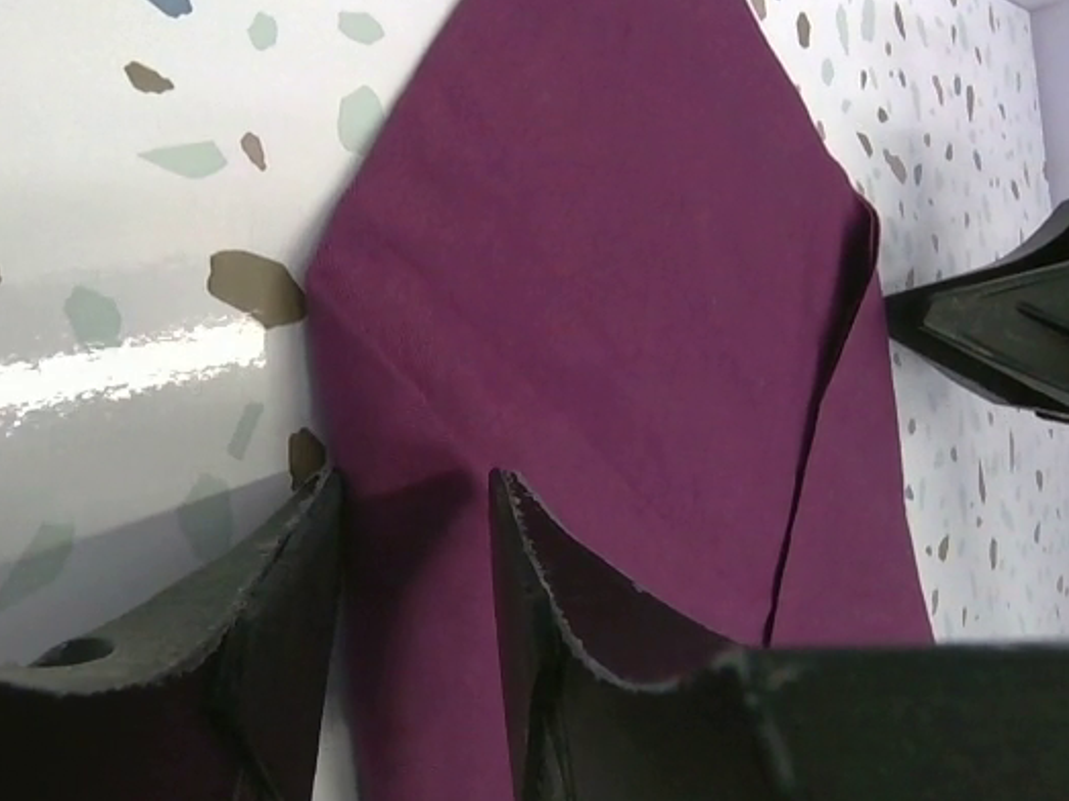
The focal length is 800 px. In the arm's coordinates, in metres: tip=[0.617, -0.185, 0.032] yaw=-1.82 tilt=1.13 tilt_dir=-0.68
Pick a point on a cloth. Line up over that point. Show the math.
Cloth: at (591, 278)
Going straight down, the gripper lands at: (382, 475)
Gap right in the image ≈ 0.070 m
Gap up in the image ≈ 0.049 m
Image right, in the arm's axes = (cos(yaw), sin(yaw)) = (cos(-1.82), sin(-1.82)) = (-0.247, -0.969)
Image up, in the arm's axes = (-sin(yaw), cos(yaw)) = (0.969, -0.247)
Move = gap right × image right + gap up × image up = 0.070 × (-0.247, -0.969) + 0.049 × (0.969, -0.247) = (0.030, -0.080) m
New position = tip + move = (0.617, -0.185) + (0.030, -0.080) = (0.647, -0.265) m
Distance to move = √(0.030² + (-0.080)²) = 0.085 m
Lined up before the move (within 0.02 m)? 0.085 ≥ 0.02, so no
